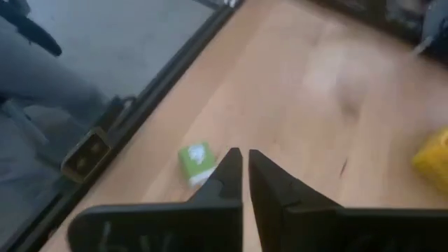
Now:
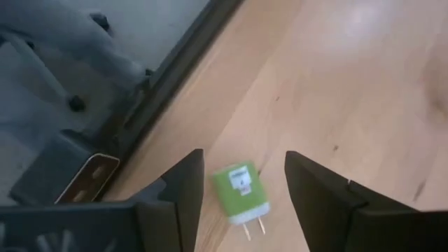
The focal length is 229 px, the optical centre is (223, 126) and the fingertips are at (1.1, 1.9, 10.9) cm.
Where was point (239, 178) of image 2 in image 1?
[195, 152]
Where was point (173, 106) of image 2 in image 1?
[154, 113]
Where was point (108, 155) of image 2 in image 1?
[103, 139]
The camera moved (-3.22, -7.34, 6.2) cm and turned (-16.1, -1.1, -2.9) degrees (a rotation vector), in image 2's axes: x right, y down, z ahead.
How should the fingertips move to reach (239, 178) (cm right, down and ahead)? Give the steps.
In image 1: (195, 152)
Lens distortion: small
With the camera's turn undone = (195, 152) rotated by (16.1, 1.1, 2.9) degrees = (200, 86)
Shift in y = 86 - 178 = -92 px
Pixels from centre = 86 - 126 = -40 px
Depth = (focal length * move down - pixels from centre * move ahead) / shift = (229 * (-7.34) - (-40) * 6.2) / (-92) = (-1680.86 - (-248)) / (-92) = -1432.86 / (-92) = 15.6 cm
Right of the camera = (x - centre x) * depth / focal length = (239 - 223) * 15.6 / 229 = 1.1 cm
Down from the camera = (y - centre y) * depth / focal length = (178 - 126) * 15.6 / 229 = 3.5 cm
From the fingertips = (right, down, depth) - fingertips = (1.1, 3.5, 15.6) - (1.1, 1.9, 10.9) = (0.0, 1.6, 4.7) cm
Would the fingertips close on that exact spot? no
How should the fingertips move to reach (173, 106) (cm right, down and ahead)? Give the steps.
In image 1: (154, 113)
Lens distortion: small
With the camera's turn undone = (154, 113) rotated by (16.1, 1.1, 2.9) degrees = (157, 42)
Shift in y = 42 - 106 = -64 px
Pixels from centre = 42 - 126 = -84 px
Depth = (focal length * move down - pixels from centre * move ahead) / shift = (229 * (-7.34) - (-84) * 6.2) / (-64) = (-1680.86 - (-520.8)) / (-64) = -1160.06 / (-64) = 18.1 cm
Right of the camera = (x - centre x) * depth / focal length = (173 - 223) * 18.1 / 229 = -4.0 cm
Down from the camera = (y - centre y) * depth / focal length = (106 - 126) * 18.1 / 229 = -1.6 cm
From the fingertips = (right, down, depth) - fingertips = (-4.0, -1.6, 18.1) - (1.1, 1.9, 10.9) = (-5.1, -3.5, 7.2) cm
Would the fingertips close on that exact spot? no
